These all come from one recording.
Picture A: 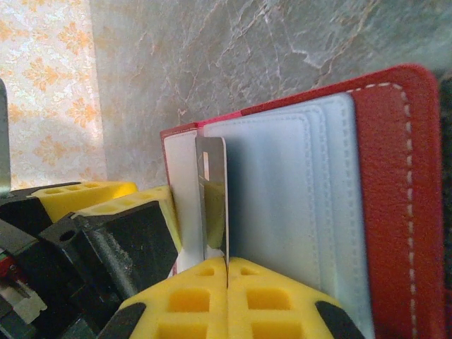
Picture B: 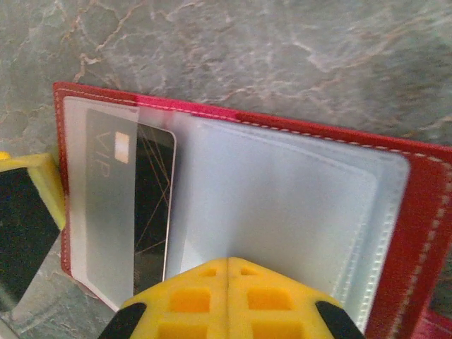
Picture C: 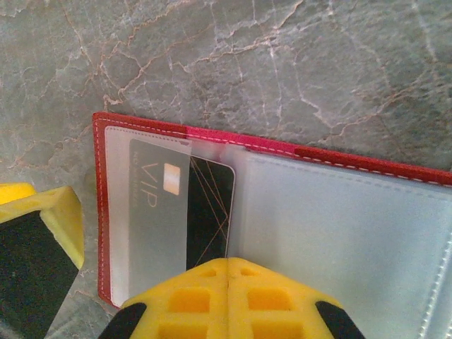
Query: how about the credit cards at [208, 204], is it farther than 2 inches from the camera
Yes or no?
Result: Yes.
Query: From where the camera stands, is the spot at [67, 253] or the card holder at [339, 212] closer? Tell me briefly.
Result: Closer: the card holder at [339, 212]
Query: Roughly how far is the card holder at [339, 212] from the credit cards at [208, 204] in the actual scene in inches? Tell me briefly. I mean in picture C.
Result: Close to 1.7 inches.
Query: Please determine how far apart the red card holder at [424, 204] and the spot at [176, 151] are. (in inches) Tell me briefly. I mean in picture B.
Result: It's about 2.9 inches.
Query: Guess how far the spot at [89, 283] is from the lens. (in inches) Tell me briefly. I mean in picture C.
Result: Depth: 7.1 inches.
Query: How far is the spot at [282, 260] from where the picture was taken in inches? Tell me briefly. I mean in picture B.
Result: 3.3 inches, roughly.
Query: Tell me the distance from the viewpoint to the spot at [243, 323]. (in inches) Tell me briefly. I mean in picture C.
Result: I'd estimate 2.2 inches.
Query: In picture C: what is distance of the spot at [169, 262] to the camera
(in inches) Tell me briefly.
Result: It's about 4.5 inches away.
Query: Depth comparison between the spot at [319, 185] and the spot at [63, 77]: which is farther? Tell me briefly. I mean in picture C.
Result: The spot at [63, 77] is farther.
